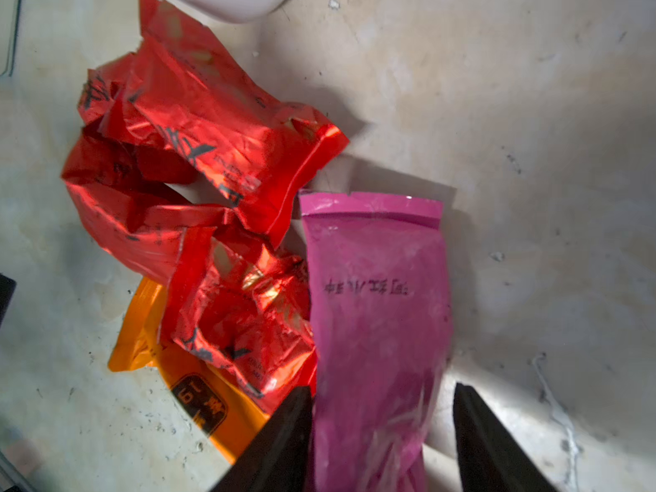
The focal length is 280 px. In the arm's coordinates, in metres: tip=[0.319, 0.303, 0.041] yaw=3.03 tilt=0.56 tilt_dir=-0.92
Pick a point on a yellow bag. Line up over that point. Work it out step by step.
Yellow bag: pixel (225, 414)
Spot straight below the gripper: (371, 403)
Gap right in the picture ≈ -0.081 m
Gap up in the picture ≈ -0.031 m
Picture right, in the arm's axes = (cos(yaw), sin(yaw)) = (cos(3.03), sin(3.03)) = (-0.994, 0.111)
Picture up, in the arm's axes = (-sin(yaw), cos(yaw)) = (-0.111, -0.994)
Move = gap right · picture right + gap up · picture up = -0.081 · (-0.994, 0.111) + (-0.031) · (-0.111, -0.994) = (0.084, 0.022) m
New position = tip + move = (0.319, 0.303) + (0.084, 0.022) = (0.403, 0.325) m
Length of the move = √(0.084² + 0.022²) = 0.087 m
Lined up already (within 0.02 m)? 0.087 ≥ 0.02, so no
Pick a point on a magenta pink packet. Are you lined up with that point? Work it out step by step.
Magenta pink packet: pixel (381, 325)
Spot straight below the gripper: (371, 403)
Gap right in the picture ≈ 0.007 m
Gap up in the picture ≈ 0.029 m
Picture right, in the arm's axes = (cos(yaw), sin(yaw)) = (cos(3.03), sin(3.03)) = (-0.994, 0.111)
Picture up, in the arm's axes = (-sin(yaw), cos(yaw)) = (-0.111, -0.994)
Move = gap right · picture right + gap up · picture up = 0.007 · (-0.994, 0.111) + 0.029 · (-0.111, -0.994) = (-0.010, -0.028) m
New position = tip + move = (0.319, 0.303) + (-0.010, -0.028) = (0.309, 0.275) m
Length of the move = √((-0.010)² + (-0.028)²) = 0.030 m
Lined up (within 0.02 m)? 0.030 ≥ 0.02, so no
